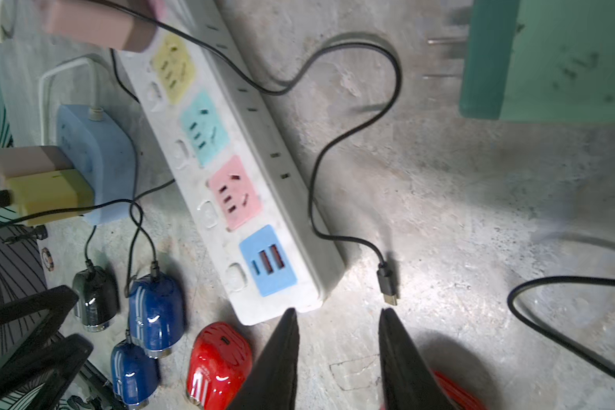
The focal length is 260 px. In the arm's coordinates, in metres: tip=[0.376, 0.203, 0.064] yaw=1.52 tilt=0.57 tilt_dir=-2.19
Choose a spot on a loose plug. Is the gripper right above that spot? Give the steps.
Loose plug: at (387, 287)
Going straight down, the gripper lands at: (387, 254)
Gap right in the picture ≈ 0.002 m
Gap up in the picture ≈ -0.016 m
Picture right, in the arm's axes = (cos(yaw), sin(yaw)) = (cos(1.52), sin(1.52)) = (0.051, 0.999)
Picture up, in the arm's axes = (-sin(yaw), cos(yaw)) = (-0.999, 0.051)
Move = gap right * picture right + gap up * picture up = 0.002 * (0.051, 0.999) + (-0.016) * (-0.999, 0.051) = (0.016, 0.001) m
New position = tip + move = (0.376, 0.203) + (0.016, 0.001) = (0.392, 0.204) m
Distance to move = sqrt(0.016^2 + 0.001^2) = 0.016 m
Lined up (within 0.02 m)? 0.016 < 0.02, so yes
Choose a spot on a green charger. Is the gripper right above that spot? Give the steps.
Green charger: at (557, 48)
Going straight down, the gripper lands at: (387, 254)
Gap right in the picture ≈ 0.060 m
Gap up in the picture ≈ 0.088 m
Picture right, in the arm's axes = (cos(yaw), sin(yaw)) = (cos(1.52), sin(1.52)) = (0.051, 0.999)
Picture up, in the arm's axes = (-sin(yaw), cos(yaw)) = (-0.999, 0.051)
Move = gap right * picture right + gap up * picture up = 0.060 * (0.051, 0.999) + 0.088 * (-0.999, 0.051) = (-0.085, 0.064) m
New position = tip + move = (0.376, 0.203) + (-0.085, 0.064) = (0.291, 0.267) m
Distance to move = sqrt((-0.085)^2 + 0.064^2) = 0.106 m
Lined up (within 0.02 m)? 0.106 >= 0.02, so no
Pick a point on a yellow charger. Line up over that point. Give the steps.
Yellow charger: at (50, 191)
Going straight down, the gripper lands at: (387, 254)
Gap right in the picture ≈ -0.286 m
Gap up in the picture ≈ 0.011 m
Picture right, in the arm's axes = (cos(yaw), sin(yaw)) = (cos(1.52), sin(1.52)) = (0.051, 0.999)
Picture up, in the arm's axes = (-sin(yaw), cos(yaw)) = (-0.999, 0.051)
Move = gap right * picture right + gap up * picture up = -0.286 * (0.051, 0.999) + 0.011 * (-0.999, 0.051) = (-0.026, -0.285) m
New position = tip + move = (0.376, 0.203) + (-0.026, -0.285) = (0.350, -0.082) m
Distance to move = sqrt((-0.026)^2 + (-0.285)^2) = 0.286 m
Lined up before the move (within 0.02 m)? 0.286 >= 0.02, so no
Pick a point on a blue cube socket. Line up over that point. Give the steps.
Blue cube socket: at (95, 161)
Going straight down, the gripper lands at: (387, 254)
Gap right in the picture ≈ -0.266 m
Gap up in the picture ≈ 0.035 m
Picture right, in the arm's axes = (cos(yaw), sin(yaw)) = (cos(1.52), sin(1.52)) = (0.051, 0.999)
Picture up, in the arm's axes = (-sin(yaw), cos(yaw)) = (-0.999, 0.051)
Move = gap right * picture right + gap up * picture up = -0.266 * (0.051, 0.999) + 0.035 * (-0.999, 0.051) = (-0.049, -0.264) m
New position = tip + move = (0.376, 0.203) + (-0.049, -0.264) = (0.327, -0.061) m
Distance to move = sqrt((-0.049)^2 + (-0.264)^2) = 0.269 m
Lined up before the move (within 0.02 m)? 0.269 >= 0.02, so no
